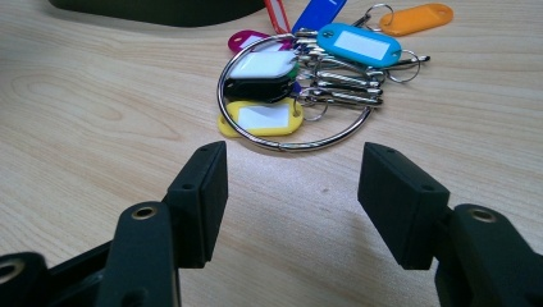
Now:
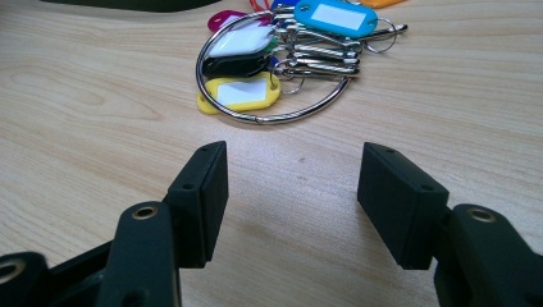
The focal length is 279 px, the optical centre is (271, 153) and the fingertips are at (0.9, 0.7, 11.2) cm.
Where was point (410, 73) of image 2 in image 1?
[433, 106]
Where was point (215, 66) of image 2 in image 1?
[236, 87]
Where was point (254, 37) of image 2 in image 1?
[277, 62]
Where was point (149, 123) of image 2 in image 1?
[168, 143]
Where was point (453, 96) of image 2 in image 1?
[477, 132]
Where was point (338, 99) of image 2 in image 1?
[361, 129]
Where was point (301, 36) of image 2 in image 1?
[323, 61]
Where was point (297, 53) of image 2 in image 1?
[321, 81]
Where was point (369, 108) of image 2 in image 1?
[392, 140]
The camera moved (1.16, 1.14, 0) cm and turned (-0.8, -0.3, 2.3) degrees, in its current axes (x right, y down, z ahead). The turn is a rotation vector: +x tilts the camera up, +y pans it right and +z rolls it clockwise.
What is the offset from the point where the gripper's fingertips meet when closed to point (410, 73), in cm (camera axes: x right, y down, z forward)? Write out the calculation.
Match in image 1: (433, 106)
Lens distortion: small
With the camera's turn undone = (433, 106) rotated by (0.8, 0.3, -2.3) degrees = (433, 95)
Disparity in x = 433 - 410 = 23 px
Pixels from centre = 433 - 271 = 162 px
Depth = (focal length × move right - pixels from centre × move ahead) / disparity = (279 × 1.16 - 162 × 0) / 23 = (323.64 - 0) / 23 = 323.64 / 23 = 14.1 cm
Right of the camera = (x - centre x) × depth / focal length = (410 - 271) × 14.1 / 279 = 7.0 cm
Down from the camera = (y - centre y) × depth / focal length = (73 - 153) × 14.1 / 279 = -4.0 cm
From the fingertips = (right, down, depth) - fingertips = (7.0, -4.0, 14.1) - (0.9, 0.7, 11.2) = (6.1, -4.7, 2.9) cm
Would closing now pinch that exact spot? no
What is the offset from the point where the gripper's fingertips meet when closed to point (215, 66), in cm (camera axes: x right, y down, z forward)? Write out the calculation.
Match in image 1: (236, 87)
Lens distortion: small
With the camera's turn undone = (236, 87) rotated by (0.8, 0.3, -2.3) degrees = (235, 84)
Disparity in x = 235 - 215 = 20 px
Pixels from centre = 235 - 271 = -36 px
Depth = (focal length × move right - pixels from centre × move ahead) / disparity = (279 × 1.16 - (-36) × 0) / 20 = (323.64 - 0) / 20 = 323.64 / 20 = 16.2 cm
Right of the camera = (x - centre x) × depth / focal length = (215 - 271) × 16.2 / 279 = -3.3 cm
Down from the camera = (y - centre y) × depth / focal length = (66 - 153) × 16.2 / 279 = -5.1 cm
From the fingertips = (right, down, depth) - fingertips = (-3.3, -5.1, 16.2) - (0.9, 0.7, 11.2) = (-4.2, -5.8, 5.0) cm
Would closing now pinch that exact spot? no
